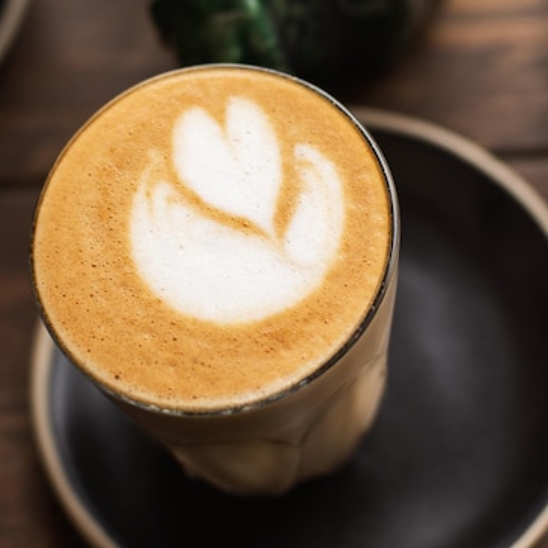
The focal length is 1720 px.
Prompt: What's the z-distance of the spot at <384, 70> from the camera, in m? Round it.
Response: 0.54 m

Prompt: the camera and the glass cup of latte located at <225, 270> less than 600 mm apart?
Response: yes

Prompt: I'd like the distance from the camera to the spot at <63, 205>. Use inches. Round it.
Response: 16 in

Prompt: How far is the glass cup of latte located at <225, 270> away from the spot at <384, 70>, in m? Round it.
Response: 0.15 m

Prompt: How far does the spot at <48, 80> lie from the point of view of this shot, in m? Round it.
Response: 0.55 m

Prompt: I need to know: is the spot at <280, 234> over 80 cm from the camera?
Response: no

